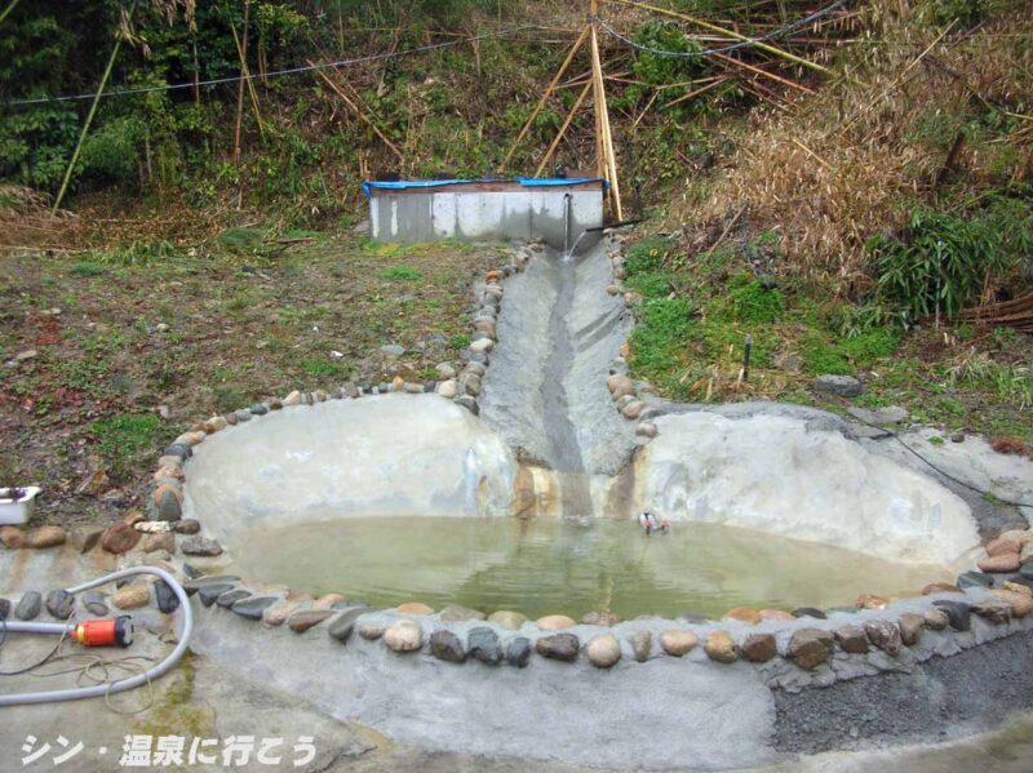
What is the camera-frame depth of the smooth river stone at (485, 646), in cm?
387.4
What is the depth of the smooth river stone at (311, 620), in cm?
395.1
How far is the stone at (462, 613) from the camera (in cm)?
404.9
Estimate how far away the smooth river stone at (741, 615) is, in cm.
417.2
